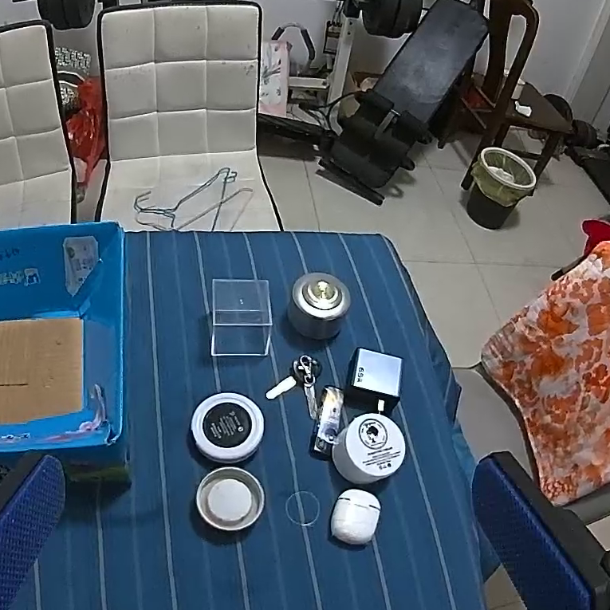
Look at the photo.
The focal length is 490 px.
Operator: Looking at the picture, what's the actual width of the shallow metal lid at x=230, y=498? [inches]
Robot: 2.6 inches
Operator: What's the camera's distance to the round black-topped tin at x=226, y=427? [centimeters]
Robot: 48.7 centimeters
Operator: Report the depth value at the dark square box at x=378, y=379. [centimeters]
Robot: 53.0 centimeters
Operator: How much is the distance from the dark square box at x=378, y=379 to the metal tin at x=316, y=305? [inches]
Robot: 4.3 inches
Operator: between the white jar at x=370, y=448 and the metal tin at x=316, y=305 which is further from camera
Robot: the metal tin
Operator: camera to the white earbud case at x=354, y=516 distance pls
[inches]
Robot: 17.5 inches
